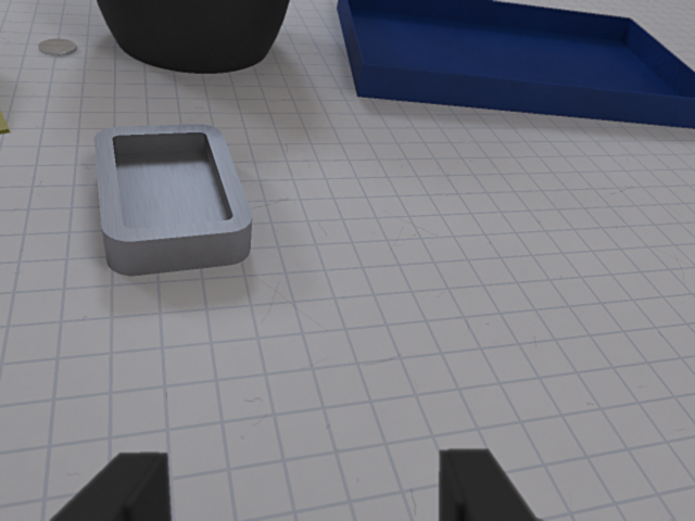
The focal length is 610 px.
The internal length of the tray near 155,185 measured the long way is 7.4 cm.
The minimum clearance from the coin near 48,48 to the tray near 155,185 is 12.7 cm.
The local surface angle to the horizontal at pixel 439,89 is 90°.
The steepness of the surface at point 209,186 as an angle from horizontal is 0°.
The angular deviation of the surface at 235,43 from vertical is 17°.
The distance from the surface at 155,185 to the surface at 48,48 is 17.6 cm.
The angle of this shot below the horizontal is 40°.
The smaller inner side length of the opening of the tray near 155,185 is 4.5 cm.
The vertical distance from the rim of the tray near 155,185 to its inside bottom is 1.0 cm.
